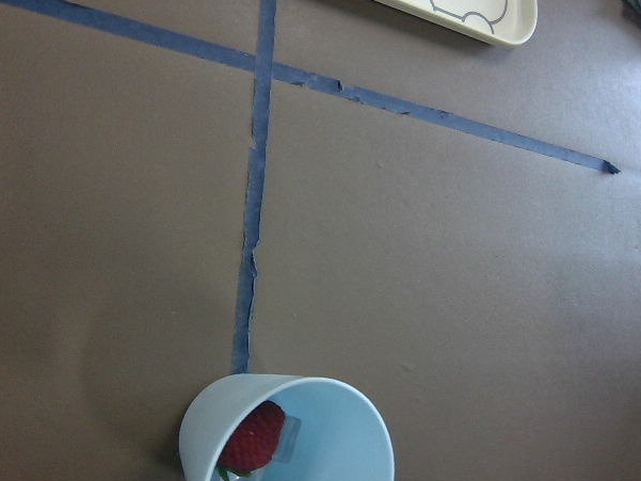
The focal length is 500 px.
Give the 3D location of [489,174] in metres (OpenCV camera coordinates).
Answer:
(0.119, -0.047, 0.349)

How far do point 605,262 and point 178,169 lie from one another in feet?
1.126

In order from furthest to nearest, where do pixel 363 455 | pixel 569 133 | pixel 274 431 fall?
1. pixel 569 133
2. pixel 274 431
3. pixel 363 455

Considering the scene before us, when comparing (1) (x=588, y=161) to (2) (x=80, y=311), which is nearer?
(2) (x=80, y=311)

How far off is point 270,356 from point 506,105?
250mm

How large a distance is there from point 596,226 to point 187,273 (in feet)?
1.082

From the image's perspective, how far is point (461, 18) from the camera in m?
0.348

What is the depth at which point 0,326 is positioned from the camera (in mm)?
208

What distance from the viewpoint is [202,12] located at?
262mm

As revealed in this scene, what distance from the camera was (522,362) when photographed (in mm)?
348

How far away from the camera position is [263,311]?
0.862 ft

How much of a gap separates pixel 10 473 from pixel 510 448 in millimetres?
293

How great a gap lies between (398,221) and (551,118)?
174 mm

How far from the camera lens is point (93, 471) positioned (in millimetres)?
219

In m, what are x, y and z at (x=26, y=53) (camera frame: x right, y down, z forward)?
(-0.131, -0.083, 0.222)

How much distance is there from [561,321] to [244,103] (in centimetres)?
27.9

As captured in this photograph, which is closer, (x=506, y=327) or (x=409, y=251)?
(x=409, y=251)

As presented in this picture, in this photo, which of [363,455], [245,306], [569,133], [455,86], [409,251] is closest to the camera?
[363,455]

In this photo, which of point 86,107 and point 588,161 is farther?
point 588,161

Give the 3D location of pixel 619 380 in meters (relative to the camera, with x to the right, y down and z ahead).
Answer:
(0.242, 0.113, 0.397)

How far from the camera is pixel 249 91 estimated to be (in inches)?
10.65

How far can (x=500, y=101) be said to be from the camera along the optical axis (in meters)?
0.361

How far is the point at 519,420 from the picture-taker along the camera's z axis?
0.341 metres
